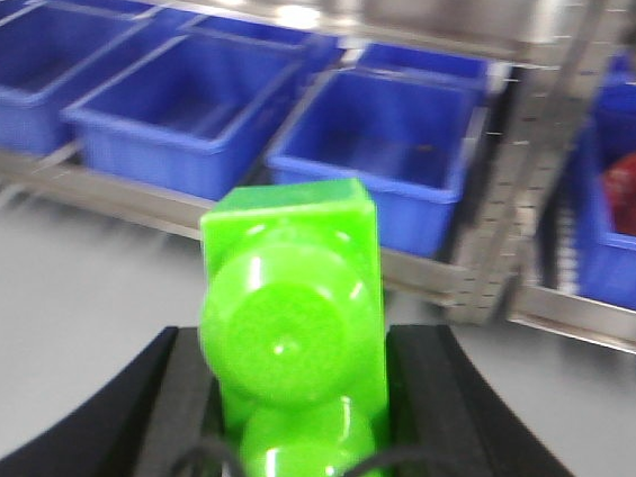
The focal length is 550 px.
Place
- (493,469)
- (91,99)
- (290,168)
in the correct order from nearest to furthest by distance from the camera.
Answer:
(493,469), (290,168), (91,99)

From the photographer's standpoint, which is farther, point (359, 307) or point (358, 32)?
point (358, 32)

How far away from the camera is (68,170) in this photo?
1227 mm

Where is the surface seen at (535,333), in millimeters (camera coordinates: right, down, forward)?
(547, 238, 1462)

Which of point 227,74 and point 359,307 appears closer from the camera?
point 359,307

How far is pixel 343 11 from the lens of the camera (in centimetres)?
71.3

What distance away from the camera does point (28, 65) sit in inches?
60.50

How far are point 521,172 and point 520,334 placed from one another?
59.6 cm

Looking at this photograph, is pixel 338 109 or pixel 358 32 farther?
pixel 338 109

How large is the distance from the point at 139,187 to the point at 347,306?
3.815 feet

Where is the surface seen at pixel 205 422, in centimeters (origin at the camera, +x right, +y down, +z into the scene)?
(-1.8, 2.9, 9.2)

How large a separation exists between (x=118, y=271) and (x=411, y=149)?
867 millimetres

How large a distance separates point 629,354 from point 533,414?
0.315 meters

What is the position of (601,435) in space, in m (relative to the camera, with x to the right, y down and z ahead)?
(0.628, 0.437, 1.306)

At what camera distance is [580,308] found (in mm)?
1061

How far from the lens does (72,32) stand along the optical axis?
5.098 ft

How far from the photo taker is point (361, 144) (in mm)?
1398

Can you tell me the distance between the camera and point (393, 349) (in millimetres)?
110

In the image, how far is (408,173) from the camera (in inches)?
51.45

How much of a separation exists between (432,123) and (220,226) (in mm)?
1317

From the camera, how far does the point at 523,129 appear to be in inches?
36.90

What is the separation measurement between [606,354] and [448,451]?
5.019 feet

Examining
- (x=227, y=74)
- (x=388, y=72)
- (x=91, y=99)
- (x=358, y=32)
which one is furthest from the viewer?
(x=227, y=74)
